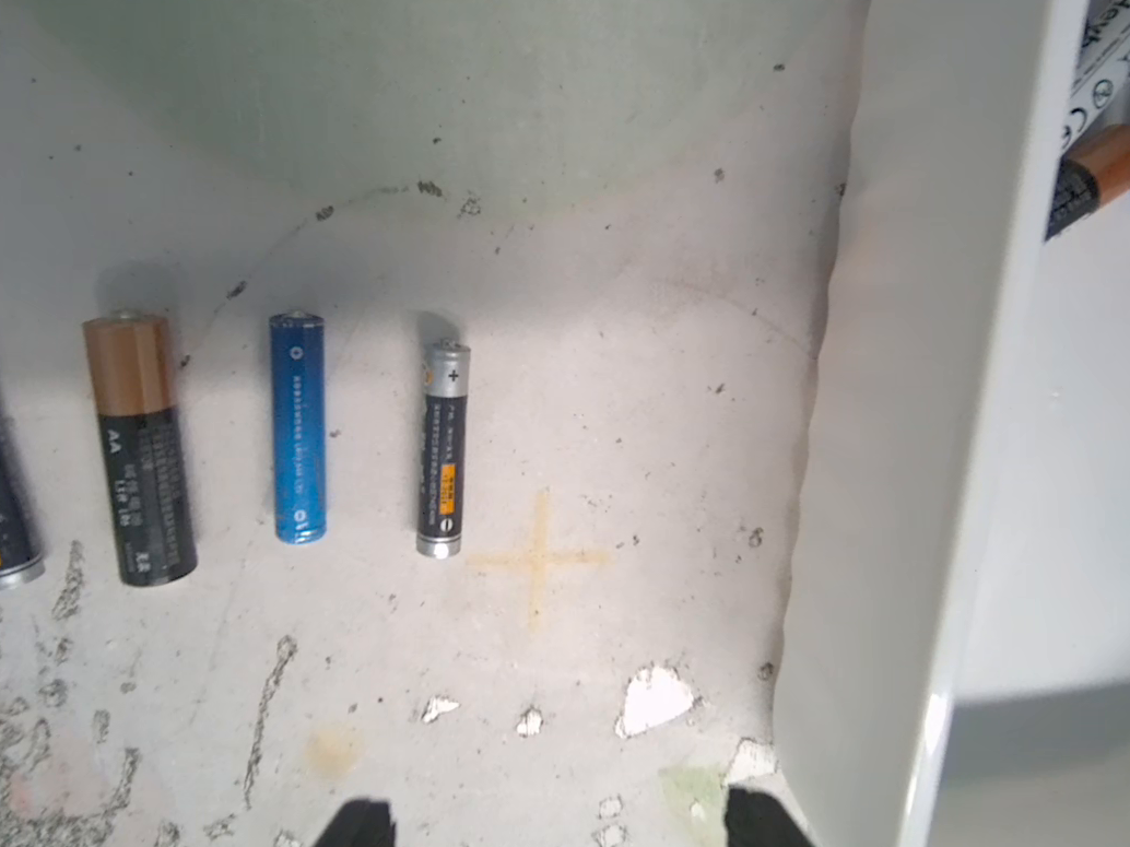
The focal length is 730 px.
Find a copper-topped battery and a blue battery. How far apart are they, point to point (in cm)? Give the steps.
Copper-topped battery: pixel (125, 337), depth ≈ 13.3 cm
Blue battery: pixel (292, 328), depth ≈ 14.1 cm
Offset across the image ≈ 2.8 cm
Depth offset = 14.1 − 13.3 = 0.8 cm
Total distance = √(offset across the image² + depth offset²) = √(2.8² + 0.8²) = 2.9 cm
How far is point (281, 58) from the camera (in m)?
0.139
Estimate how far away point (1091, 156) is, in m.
0.160
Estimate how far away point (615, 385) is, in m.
0.166
